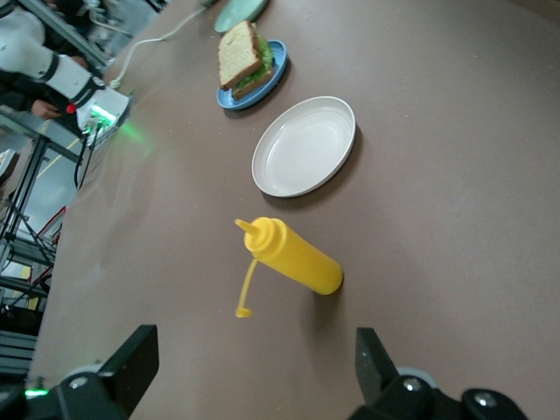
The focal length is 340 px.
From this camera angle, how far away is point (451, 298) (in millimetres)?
349

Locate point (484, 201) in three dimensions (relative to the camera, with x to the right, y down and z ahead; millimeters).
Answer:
(227, -11, 377)

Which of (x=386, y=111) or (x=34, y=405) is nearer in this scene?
(x=34, y=405)

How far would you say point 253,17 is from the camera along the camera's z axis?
3.114 feet

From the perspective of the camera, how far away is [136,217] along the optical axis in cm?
81.2

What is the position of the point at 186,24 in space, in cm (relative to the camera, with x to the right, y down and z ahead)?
(-37.3, -73.0, 131.4)

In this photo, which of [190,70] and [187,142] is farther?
[190,70]

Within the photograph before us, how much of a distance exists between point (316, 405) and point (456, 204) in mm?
280

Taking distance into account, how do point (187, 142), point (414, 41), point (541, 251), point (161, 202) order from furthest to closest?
point (187, 142) > point (161, 202) > point (414, 41) > point (541, 251)

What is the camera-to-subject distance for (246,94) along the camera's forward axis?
774 mm

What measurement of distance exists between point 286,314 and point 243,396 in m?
0.116

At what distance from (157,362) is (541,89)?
0.492 meters

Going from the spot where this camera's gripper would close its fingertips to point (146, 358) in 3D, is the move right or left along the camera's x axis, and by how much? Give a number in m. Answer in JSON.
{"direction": "left", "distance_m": 0.045}

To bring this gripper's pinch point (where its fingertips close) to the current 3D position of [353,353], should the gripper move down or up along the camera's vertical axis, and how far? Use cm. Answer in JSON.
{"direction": "down", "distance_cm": 10.0}

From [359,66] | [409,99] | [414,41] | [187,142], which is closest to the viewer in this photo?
[409,99]

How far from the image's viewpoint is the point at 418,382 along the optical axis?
0.102 m

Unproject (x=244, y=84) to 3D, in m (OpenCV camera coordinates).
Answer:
(-0.085, -0.288, 0.767)

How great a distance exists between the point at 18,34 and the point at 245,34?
0.710m

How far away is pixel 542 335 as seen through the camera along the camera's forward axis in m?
0.296

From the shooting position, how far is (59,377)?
0.676m

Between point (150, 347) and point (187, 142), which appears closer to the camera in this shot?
point (150, 347)

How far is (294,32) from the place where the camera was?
80.2 centimetres

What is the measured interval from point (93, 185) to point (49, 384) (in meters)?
0.590

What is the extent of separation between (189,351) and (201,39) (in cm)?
101.9

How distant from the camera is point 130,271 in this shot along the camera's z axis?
2.339 feet

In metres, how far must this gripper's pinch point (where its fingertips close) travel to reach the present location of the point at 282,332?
0.297

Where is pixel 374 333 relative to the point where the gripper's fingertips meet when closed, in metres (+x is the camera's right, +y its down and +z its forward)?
(0.049, -0.009, -0.024)
